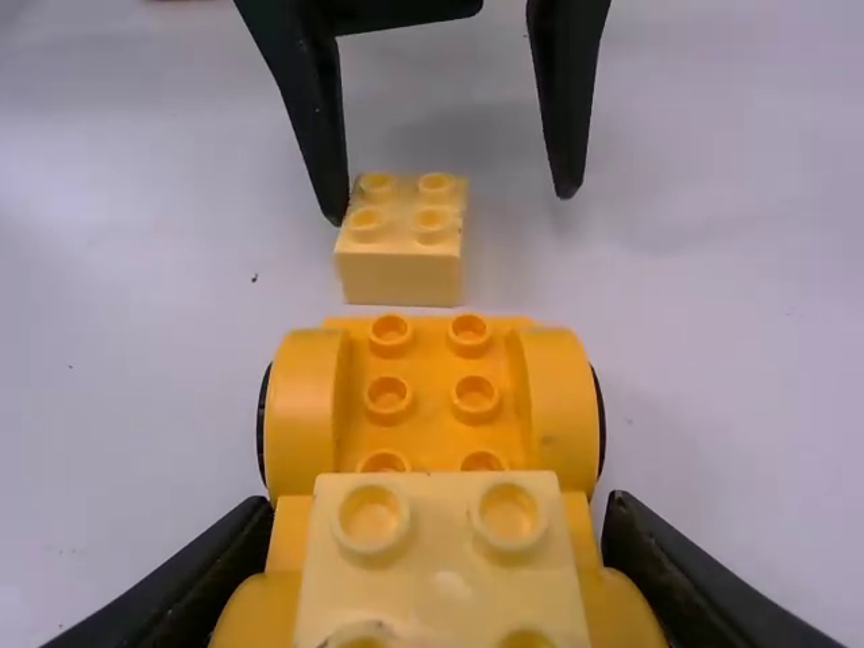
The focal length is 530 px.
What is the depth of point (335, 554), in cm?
6.3
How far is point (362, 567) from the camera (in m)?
0.062
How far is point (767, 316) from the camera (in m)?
0.139
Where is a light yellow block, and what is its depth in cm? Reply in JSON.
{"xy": [424, 559], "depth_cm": 6.2}
